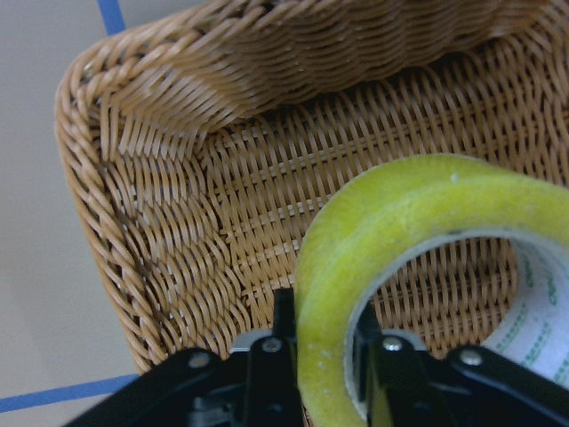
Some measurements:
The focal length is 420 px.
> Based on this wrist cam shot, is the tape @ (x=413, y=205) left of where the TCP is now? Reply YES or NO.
NO
